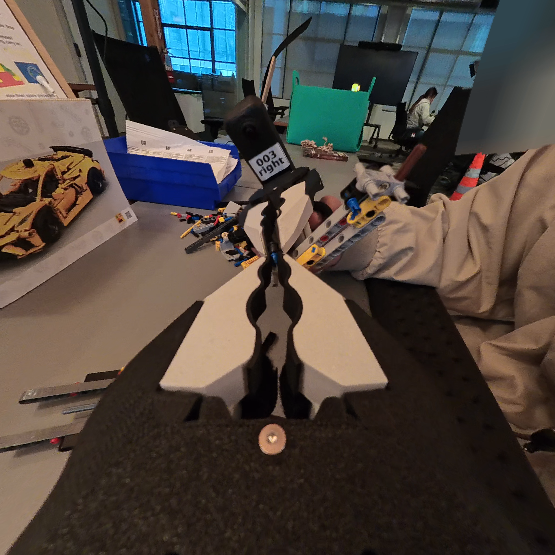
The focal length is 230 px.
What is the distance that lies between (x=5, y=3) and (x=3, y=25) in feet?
0.120

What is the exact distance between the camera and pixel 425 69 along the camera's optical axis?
4971 mm

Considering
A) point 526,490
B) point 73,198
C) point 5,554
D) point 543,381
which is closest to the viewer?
point 5,554

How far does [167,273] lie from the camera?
0.344 metres

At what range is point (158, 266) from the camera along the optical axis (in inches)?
13.97

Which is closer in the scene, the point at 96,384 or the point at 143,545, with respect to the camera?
the point at 143,545

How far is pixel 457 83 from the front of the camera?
4902 mm

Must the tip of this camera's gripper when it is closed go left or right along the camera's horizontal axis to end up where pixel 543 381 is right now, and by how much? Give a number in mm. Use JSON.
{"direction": "right", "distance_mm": 290}

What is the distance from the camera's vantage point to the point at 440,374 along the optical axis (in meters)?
0.228

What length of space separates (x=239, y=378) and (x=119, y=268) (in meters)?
0.356

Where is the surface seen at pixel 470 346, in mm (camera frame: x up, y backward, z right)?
(-103, -347, 287)

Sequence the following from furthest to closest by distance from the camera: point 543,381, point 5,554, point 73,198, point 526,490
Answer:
point 73,198
point 543,381
point 526,490
point 5,554

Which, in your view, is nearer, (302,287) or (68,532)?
(68,532)

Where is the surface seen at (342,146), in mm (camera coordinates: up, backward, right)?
(707, -1256, 350)

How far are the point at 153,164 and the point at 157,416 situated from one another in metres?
0.539

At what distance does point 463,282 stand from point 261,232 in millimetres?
325

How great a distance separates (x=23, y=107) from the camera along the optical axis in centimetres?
27.2

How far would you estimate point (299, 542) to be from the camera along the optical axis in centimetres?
3.8

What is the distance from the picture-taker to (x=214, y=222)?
460 millimetres

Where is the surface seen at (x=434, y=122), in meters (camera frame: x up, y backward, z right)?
(0.782, -1.173, 0.791)

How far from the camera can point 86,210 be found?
36.2cm

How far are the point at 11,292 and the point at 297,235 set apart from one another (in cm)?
35.0

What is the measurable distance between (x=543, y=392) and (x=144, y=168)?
0.695 metres

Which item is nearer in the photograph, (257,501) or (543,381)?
(257,501)

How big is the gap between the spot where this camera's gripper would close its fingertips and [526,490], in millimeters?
239

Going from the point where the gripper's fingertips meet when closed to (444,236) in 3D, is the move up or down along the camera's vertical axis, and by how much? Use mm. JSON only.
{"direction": "up", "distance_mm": 47}

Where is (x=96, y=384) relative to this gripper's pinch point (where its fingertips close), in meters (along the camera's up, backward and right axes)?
(-0.107, -0.050, -0.157)
